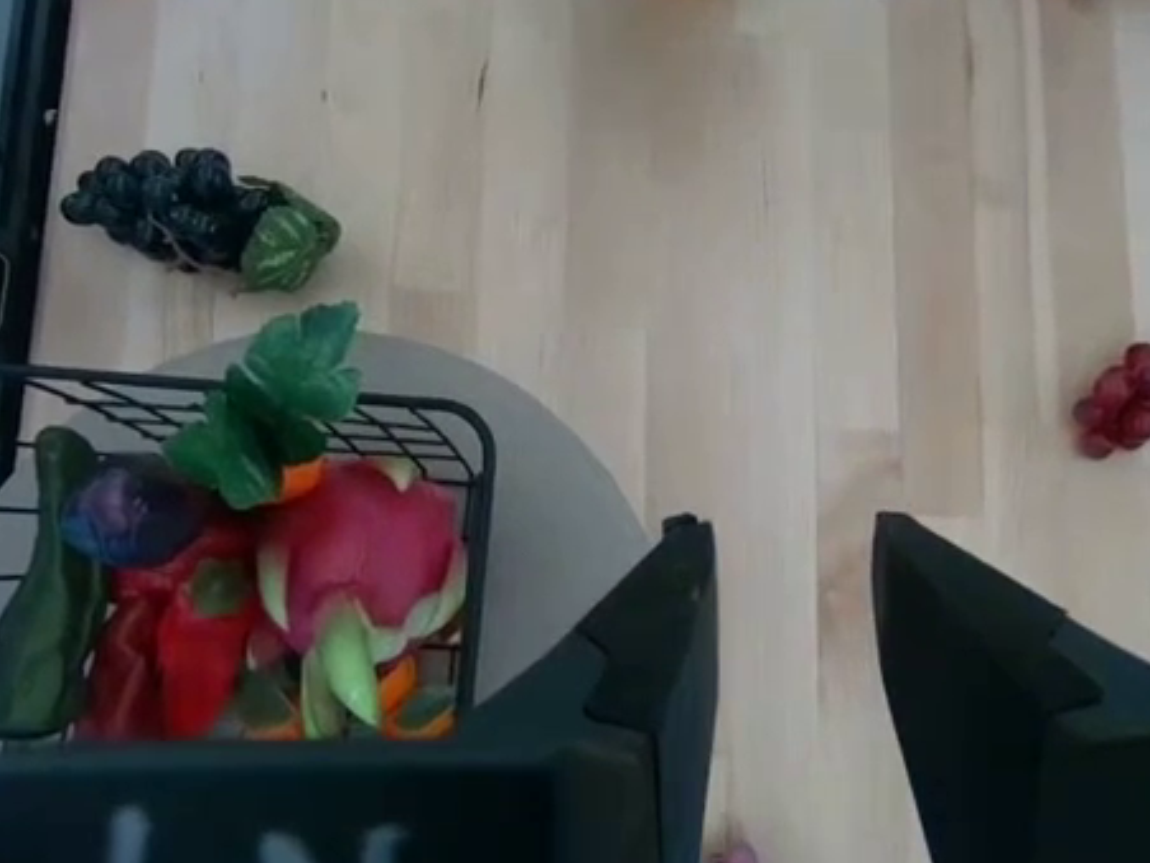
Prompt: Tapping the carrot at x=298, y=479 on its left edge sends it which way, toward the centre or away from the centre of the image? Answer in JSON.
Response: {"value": "toward the centre"}

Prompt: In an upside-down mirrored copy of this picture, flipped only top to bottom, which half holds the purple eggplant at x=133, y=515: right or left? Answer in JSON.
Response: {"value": "left"}

